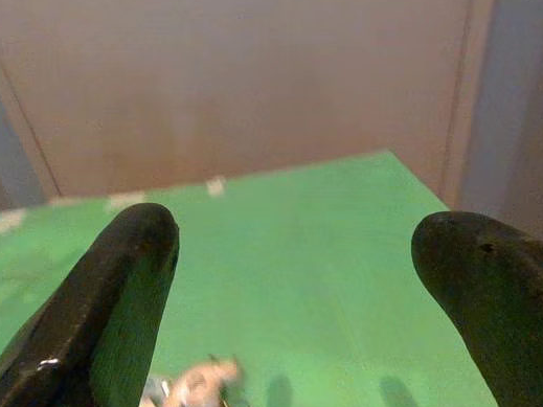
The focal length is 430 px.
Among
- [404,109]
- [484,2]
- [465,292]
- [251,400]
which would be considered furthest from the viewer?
[404,109]

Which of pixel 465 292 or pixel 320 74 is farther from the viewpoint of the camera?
pixel 320 74

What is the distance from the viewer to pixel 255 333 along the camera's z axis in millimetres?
330

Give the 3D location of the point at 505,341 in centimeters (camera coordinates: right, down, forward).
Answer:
(4.1, 2.4, 7.3)

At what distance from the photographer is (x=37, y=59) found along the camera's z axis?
0.820 meters

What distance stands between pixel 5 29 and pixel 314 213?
73.4 centimetres

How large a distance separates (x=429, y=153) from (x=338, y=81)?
9.77 inches

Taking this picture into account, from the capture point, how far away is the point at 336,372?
29.4 centimetres

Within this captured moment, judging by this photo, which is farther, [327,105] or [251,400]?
[327,105]

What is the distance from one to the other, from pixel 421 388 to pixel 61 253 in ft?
1.201

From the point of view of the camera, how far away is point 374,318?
0.333 m

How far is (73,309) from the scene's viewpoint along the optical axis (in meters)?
0.061

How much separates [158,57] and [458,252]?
0.811 meters

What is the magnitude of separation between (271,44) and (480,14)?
374mm

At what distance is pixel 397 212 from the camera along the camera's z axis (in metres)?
0.455

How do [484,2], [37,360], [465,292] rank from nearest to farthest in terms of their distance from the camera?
[37,360] < [465,292] < [484,2]

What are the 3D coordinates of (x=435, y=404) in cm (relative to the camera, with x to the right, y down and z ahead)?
(10.5, 12.9, 26.9)

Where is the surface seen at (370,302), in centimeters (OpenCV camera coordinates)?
(8.2, 8.3, 34.9)

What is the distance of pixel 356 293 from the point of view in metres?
0.360

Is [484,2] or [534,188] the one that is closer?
[484,2]

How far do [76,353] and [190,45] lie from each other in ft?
2.633

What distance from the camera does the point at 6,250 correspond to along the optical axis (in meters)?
0.454

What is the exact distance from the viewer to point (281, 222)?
1.504 feet
